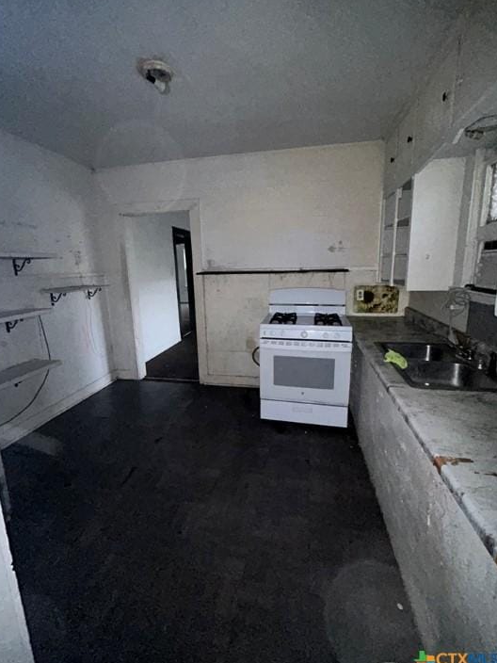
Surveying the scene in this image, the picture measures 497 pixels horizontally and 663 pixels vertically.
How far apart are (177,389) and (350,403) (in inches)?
73.9

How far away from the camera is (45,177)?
2.48 metres

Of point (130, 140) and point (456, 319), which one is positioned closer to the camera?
point (456, 319)

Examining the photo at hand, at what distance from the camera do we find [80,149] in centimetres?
252

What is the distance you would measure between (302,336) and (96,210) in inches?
109

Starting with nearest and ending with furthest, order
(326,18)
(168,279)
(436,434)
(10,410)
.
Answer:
(436,434) → (326,18) → (10,410) → (168,279)

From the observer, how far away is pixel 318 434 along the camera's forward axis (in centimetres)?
230

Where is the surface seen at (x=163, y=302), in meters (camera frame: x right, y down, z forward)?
(-1.39, -0.48, 4.43)

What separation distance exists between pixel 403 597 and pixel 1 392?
2827 millimetres

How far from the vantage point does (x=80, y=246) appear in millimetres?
2921

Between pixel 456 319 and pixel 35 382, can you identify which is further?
pixel 35 382

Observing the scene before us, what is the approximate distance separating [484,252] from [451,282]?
0.97ft

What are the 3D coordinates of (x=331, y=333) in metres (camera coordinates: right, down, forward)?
(0.65, 0.01, 2.15)

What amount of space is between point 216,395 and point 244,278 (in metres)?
1.31

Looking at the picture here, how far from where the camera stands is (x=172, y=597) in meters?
1.21

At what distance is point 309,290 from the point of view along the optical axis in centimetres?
279

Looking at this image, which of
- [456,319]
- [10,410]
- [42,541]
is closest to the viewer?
[42,541]

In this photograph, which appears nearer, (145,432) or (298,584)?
(298,584)

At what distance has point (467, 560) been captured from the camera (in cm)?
74

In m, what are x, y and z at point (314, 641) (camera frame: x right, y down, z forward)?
(0.25, 1.15, 1.07)

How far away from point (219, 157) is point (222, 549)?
10.5 feet

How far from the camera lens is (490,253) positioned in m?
1.36

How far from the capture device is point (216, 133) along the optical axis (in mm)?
2286
